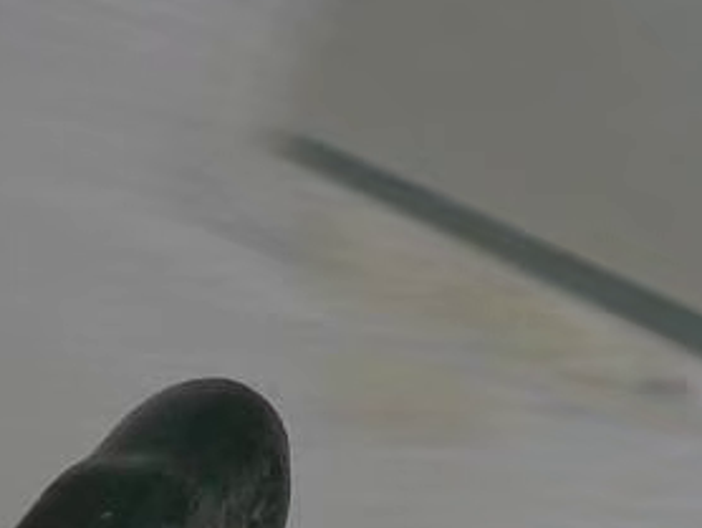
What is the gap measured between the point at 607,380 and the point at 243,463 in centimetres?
17.1

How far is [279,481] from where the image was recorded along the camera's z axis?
0.099 m

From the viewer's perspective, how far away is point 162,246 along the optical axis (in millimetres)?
253

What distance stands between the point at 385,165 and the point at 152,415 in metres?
0.151

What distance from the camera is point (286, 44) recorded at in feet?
0.755

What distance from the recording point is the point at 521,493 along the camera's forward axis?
0.852ft

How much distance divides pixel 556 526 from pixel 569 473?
17 mm

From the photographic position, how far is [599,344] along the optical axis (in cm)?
24.0

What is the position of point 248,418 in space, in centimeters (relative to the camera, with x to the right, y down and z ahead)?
(-0.9, 1.4, 9.4)

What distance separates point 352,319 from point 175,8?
0.257ft

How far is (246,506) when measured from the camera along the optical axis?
89mm

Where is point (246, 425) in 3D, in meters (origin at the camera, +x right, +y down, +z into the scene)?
(-0.009, 0.014, 0.093)

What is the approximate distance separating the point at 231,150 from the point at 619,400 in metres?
0.109

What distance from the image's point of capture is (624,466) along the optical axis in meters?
0.251

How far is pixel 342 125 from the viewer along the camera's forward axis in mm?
233

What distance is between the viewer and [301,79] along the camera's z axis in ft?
0.761

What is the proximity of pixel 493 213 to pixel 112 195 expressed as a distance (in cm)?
8.8

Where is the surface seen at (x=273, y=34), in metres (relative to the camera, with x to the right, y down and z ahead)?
(-0.015, -0.049, 0.230)
